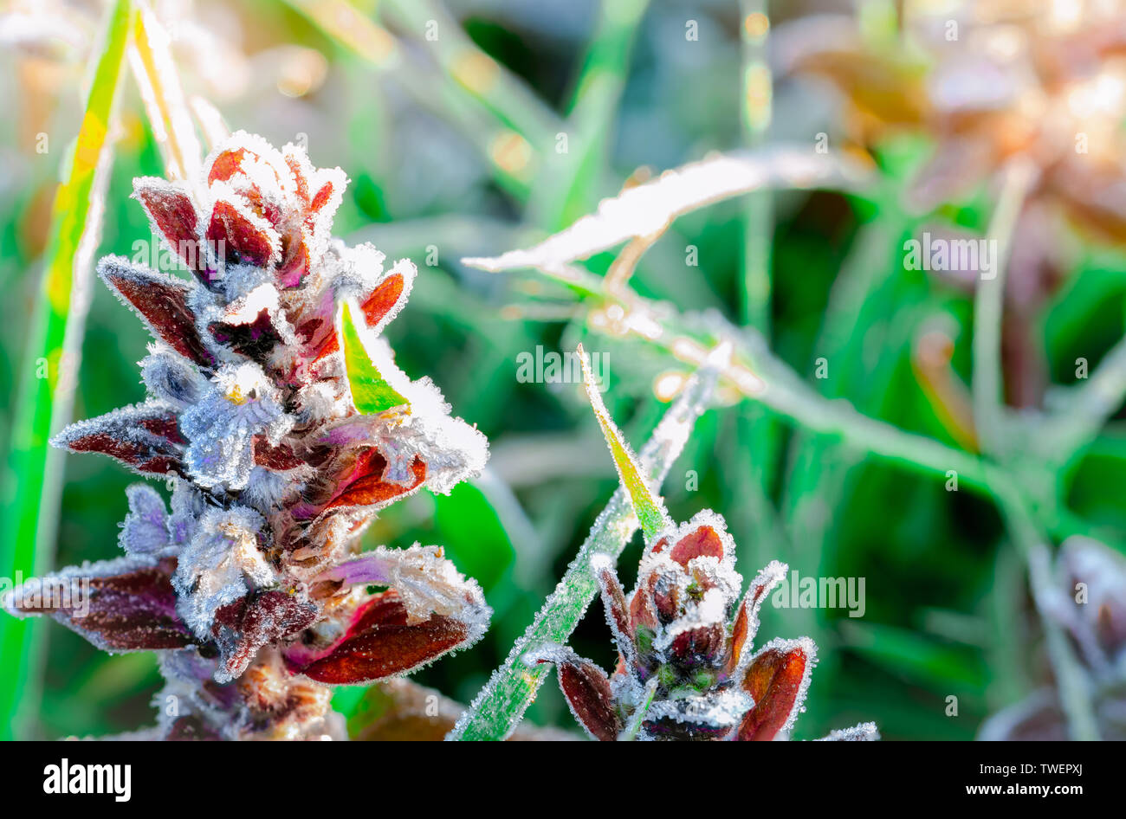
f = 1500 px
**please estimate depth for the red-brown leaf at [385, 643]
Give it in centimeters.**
10.6 centimetres.

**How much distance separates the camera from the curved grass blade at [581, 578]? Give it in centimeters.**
11.0 centimetres.

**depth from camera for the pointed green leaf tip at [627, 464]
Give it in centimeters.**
10.5 centimetres.

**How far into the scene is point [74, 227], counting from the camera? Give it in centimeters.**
11.9 centimetres.

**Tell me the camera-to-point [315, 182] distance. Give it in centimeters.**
9.9 centimetres.

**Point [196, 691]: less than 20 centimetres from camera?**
Yes.

